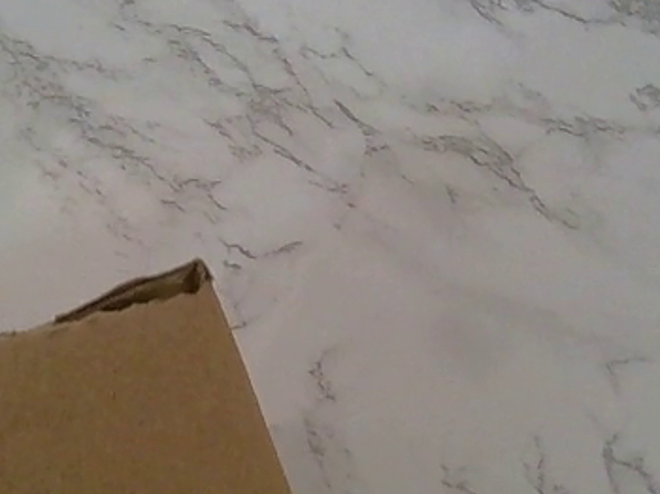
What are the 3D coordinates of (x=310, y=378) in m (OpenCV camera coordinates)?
(-0.007, 0.046, 0.261)

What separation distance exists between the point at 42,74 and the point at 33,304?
0.321 ft

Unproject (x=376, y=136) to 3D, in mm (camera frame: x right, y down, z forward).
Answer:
(17, -42, 292)

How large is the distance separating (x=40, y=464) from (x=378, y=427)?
0.18 meters

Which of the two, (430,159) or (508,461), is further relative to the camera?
(430,159)

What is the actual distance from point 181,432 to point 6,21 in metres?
0.27

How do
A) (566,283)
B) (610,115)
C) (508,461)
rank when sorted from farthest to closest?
(610,115), (566,283), (508,461)

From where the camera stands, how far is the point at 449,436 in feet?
0.84

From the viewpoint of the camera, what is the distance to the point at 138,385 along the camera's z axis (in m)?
0.10

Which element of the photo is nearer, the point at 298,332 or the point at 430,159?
the point at 298,332

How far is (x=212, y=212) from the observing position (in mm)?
280

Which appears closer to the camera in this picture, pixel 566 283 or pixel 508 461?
pixel 508 461

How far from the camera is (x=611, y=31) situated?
12.24 inches

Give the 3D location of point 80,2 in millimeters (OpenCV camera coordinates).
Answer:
(-106, -103, 309)

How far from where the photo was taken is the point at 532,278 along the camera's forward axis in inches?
10.86

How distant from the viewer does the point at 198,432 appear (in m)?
0.10

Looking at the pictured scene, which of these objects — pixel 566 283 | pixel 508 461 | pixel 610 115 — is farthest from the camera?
pixel 610 115

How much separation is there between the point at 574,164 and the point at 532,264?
4.4 cm

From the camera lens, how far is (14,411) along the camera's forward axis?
0.306 ft

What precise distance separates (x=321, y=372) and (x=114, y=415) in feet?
0.55

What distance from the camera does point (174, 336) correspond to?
0.340 feet

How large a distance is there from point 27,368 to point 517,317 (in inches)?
8.09

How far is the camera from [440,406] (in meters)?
0.26
